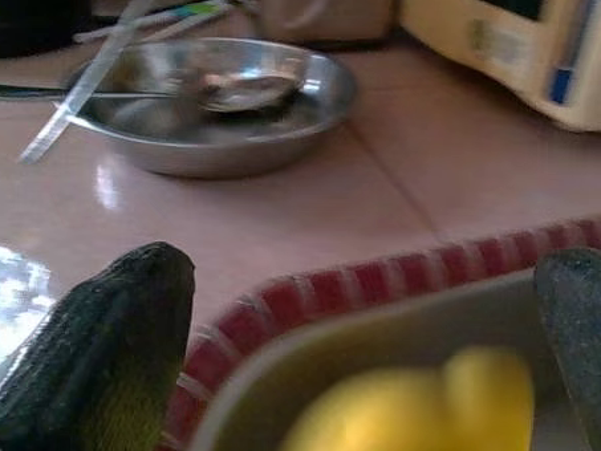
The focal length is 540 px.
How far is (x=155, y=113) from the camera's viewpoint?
0.324 metres

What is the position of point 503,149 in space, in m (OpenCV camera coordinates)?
(0.123, -0.047, 0.316)

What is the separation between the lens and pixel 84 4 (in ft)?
1.484

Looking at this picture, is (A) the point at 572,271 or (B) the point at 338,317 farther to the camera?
(B) the point at 338,317

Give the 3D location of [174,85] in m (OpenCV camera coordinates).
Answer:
(-0.079, -0.088, 0.342)

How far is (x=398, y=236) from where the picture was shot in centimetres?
24.8

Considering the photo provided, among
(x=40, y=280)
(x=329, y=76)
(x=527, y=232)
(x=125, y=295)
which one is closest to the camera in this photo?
(x=125, y=295)

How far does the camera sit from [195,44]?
1.170ft

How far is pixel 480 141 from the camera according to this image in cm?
32.3

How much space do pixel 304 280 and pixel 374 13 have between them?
0.295 m

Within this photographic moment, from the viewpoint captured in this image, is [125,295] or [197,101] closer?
[125,295]

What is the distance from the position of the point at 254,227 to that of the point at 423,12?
25.3cm

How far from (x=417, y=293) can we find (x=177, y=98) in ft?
0.656

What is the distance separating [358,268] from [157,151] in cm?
11.2

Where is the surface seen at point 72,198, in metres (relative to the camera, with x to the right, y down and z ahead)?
(-0.113, -0.013, 0.271)

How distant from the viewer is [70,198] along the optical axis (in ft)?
0.888

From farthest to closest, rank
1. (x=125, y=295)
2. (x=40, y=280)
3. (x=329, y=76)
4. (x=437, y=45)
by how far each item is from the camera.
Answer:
(x=437, y=45) > (x=329, y=76) > (x=40, y=280) > (x=125, y=295)

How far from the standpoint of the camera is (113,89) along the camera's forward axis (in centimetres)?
31.5

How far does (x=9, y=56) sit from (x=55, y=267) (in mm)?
273

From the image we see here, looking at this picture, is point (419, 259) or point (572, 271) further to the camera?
point (419, 259)

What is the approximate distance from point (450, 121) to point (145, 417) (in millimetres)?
311

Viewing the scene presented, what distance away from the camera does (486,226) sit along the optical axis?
0.834 ft

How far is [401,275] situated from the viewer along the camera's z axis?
22.9cm
